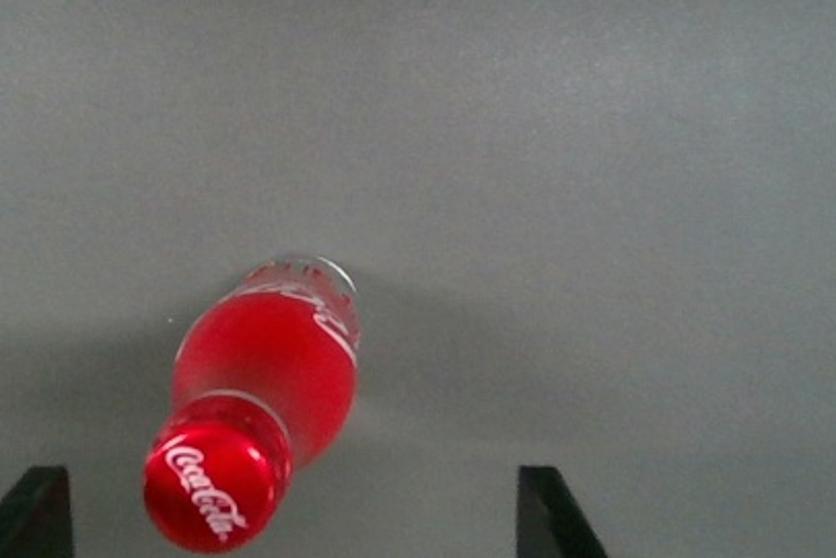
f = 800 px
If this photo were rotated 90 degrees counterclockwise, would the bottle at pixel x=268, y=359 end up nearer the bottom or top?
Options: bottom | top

bottom

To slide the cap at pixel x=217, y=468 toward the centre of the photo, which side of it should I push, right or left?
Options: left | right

left

